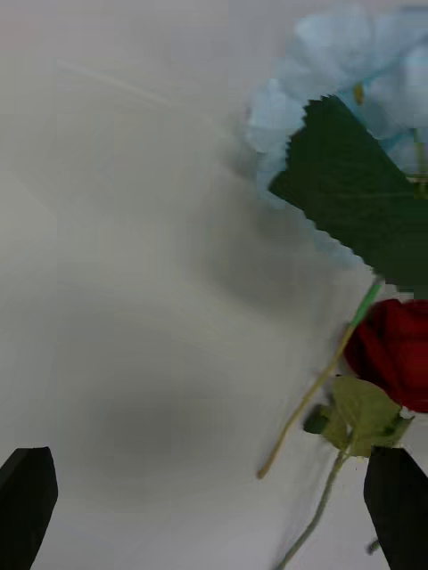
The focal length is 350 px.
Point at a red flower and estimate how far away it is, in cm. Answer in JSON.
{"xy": [392, 347], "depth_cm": 21.7}
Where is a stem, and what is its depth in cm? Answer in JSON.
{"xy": [341, 458], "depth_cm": 27.4}
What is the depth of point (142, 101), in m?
0.168
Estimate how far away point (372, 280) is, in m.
0.245
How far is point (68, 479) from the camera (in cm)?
24.0
